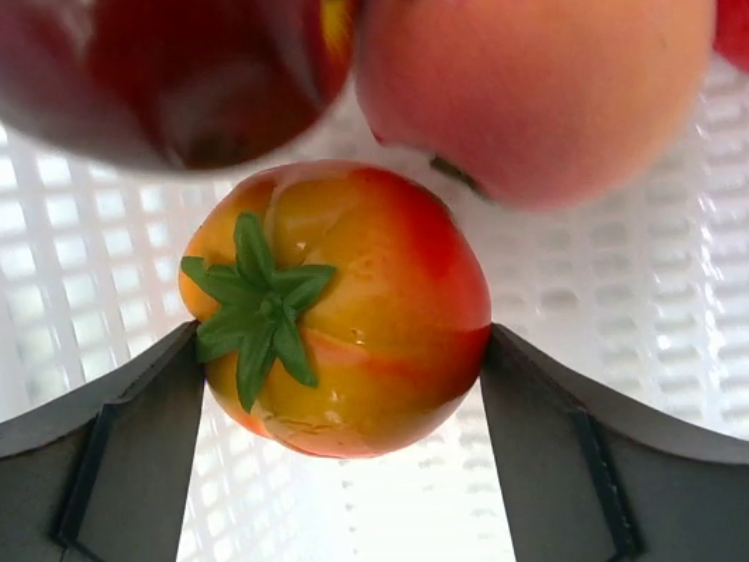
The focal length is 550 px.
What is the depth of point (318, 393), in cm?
11.2
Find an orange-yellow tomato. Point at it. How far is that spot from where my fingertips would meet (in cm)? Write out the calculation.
Where the fingertips would meet: pixel (344, 338), depth ~ 14.9 cm
Orange-yellow tomato: pixel (393, 331), depth ~ 11.1 cm
Ahead = object depth - fingertip depth = 11.1 - 14.9 = -3.8 cm
Right of the fingertips ~ 1.0 cm
Down from the fingertips ~ -0.6 cm
Distance = sqrt(ahead**2 + right**2 + down**2) = sqrt((-3.8)**2 + 1.0**2 + (-0.6)**2) = 4.0 cm
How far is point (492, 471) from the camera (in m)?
0.19
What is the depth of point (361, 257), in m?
0.11
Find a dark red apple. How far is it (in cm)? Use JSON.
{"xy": [137, 45], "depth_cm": 7.8}
